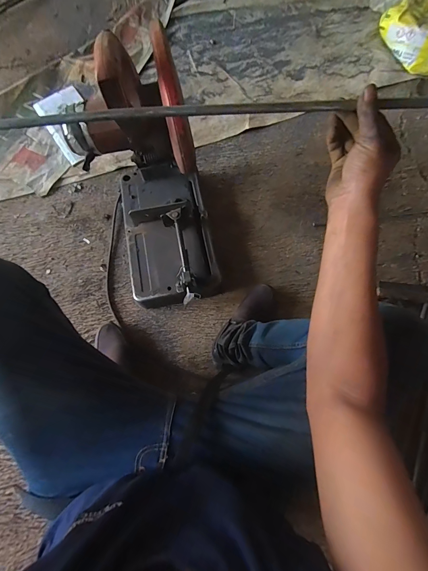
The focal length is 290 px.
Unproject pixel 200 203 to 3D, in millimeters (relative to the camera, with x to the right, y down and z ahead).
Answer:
(-44, -257, 899)

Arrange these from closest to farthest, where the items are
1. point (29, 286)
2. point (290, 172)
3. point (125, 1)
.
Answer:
point (29, 286), point (290, 172), point (125, 1)

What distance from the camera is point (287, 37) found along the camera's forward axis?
3.996 ft

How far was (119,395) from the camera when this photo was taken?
1.595 feet

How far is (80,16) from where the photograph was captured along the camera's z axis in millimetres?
1273

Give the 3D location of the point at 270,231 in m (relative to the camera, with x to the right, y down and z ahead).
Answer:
(0.183, -0.175, 0.927)

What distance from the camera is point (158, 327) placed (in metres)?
0.846

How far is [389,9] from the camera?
3.597 feet

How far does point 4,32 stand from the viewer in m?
1.268

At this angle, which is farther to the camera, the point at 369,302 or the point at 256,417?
the point at 256,417

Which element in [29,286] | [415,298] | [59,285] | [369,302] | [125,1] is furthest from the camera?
[125,1]

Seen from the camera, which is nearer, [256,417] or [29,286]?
[256,417]

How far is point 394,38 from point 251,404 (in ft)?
4.836

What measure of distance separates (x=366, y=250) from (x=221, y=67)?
1.212 metres

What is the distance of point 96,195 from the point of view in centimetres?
100.8

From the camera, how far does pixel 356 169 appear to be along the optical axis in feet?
1.088

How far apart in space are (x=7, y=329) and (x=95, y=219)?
0.603 metres

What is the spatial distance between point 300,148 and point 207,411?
970 millimetres

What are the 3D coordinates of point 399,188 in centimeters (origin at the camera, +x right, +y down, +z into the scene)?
(61.2, -32.2, 95.0)

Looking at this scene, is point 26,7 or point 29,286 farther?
point 26,7

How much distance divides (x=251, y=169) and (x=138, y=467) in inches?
36.82

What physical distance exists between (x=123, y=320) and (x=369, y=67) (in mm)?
1338

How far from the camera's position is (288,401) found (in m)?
0.406
